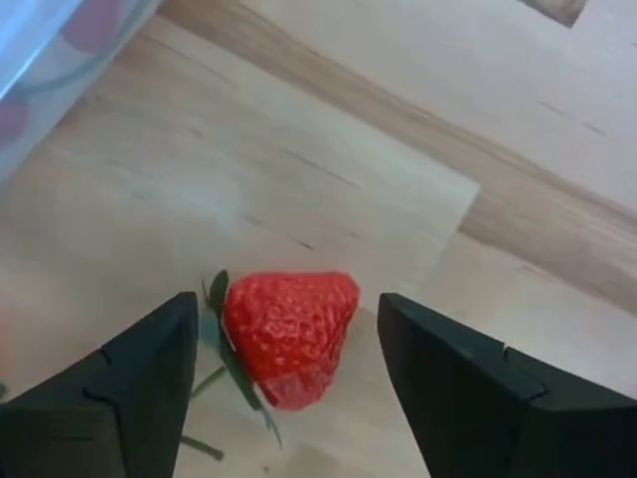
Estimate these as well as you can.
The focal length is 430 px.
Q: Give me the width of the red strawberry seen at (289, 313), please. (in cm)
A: around 2.8 cm
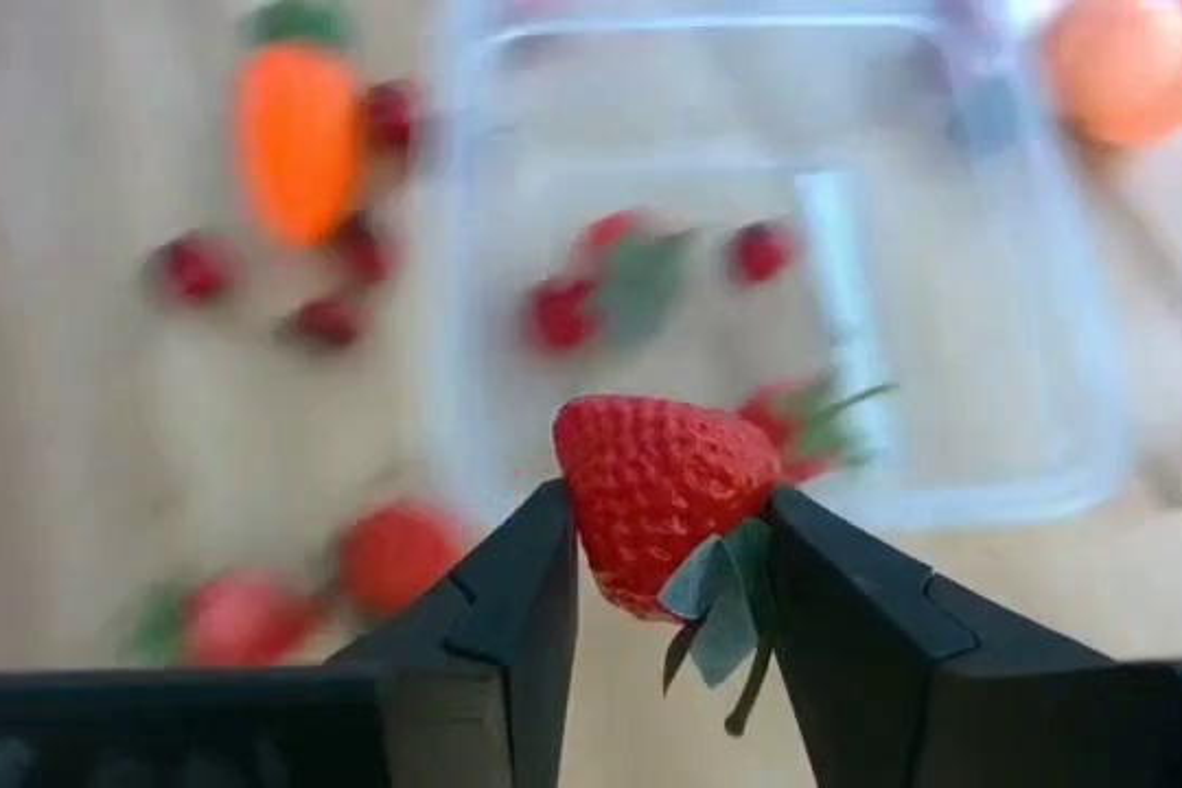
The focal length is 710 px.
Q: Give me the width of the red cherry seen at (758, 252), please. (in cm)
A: around 2.3 cm
